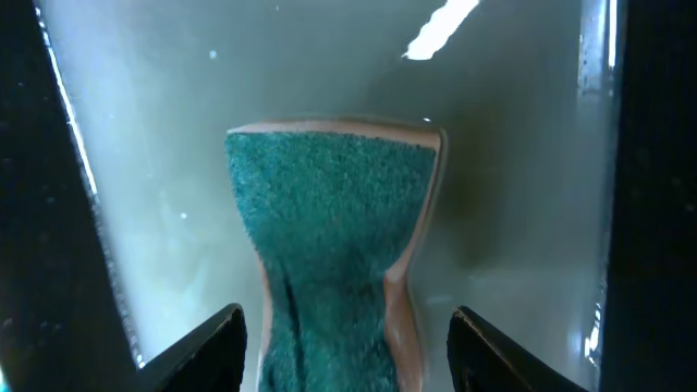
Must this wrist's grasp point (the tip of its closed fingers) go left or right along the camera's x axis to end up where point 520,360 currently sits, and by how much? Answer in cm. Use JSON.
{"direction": "right", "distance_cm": 3.2}

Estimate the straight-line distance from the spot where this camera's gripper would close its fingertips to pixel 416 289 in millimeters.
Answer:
32

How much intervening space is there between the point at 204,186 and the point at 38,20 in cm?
7.5

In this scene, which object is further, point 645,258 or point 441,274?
point 441,274

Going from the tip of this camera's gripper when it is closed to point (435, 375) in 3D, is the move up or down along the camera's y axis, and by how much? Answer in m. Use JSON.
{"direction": "down", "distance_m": 0.029}

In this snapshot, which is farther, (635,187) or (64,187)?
(64,187)

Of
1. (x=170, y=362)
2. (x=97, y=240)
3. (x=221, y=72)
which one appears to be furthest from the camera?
(x=97, y=240)

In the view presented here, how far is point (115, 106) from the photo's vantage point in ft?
0.389

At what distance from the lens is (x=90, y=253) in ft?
0.424

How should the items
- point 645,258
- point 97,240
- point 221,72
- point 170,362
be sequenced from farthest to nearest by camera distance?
point 97,240 > point 221,72 > point 645,258 > point 170,362

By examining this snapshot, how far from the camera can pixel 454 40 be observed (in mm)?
95

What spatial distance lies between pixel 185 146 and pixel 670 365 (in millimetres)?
148

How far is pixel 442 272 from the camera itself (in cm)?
11.3

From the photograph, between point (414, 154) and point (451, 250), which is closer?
point (414, 154)

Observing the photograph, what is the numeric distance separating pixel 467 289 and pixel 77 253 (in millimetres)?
136

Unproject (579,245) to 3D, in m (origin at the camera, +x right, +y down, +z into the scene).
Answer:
(0.069, 0.015, 0.103)

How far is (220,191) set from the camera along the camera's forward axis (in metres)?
0.120

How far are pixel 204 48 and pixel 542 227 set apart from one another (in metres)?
0.116

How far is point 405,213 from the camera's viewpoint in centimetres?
8.3

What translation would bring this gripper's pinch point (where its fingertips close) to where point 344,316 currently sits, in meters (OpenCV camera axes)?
(0.000, -0.004, -0.007)

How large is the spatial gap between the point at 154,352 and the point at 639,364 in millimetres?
167

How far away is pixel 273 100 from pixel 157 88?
0.132 ft

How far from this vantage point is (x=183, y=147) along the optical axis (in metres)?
0.118

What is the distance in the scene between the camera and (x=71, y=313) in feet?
0.404

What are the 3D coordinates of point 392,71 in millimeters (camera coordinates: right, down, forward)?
(13, -35, 100)

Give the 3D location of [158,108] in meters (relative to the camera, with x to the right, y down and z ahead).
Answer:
(-0.062, -0.029, 0.116)

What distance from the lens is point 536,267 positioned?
0.350 feet
